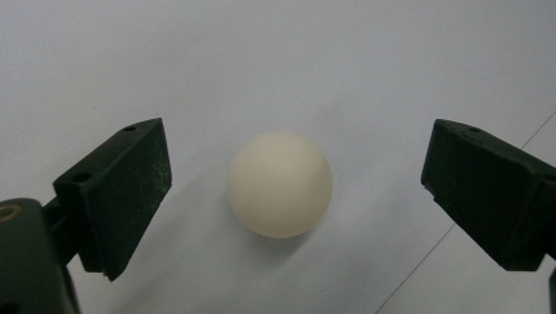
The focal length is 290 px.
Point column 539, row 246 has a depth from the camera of 6.5 centimetres.
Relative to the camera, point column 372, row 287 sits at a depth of 12.1 centimetres.
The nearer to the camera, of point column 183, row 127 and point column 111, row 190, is point column 111, row 190.
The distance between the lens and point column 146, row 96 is 13.4 centimetres.
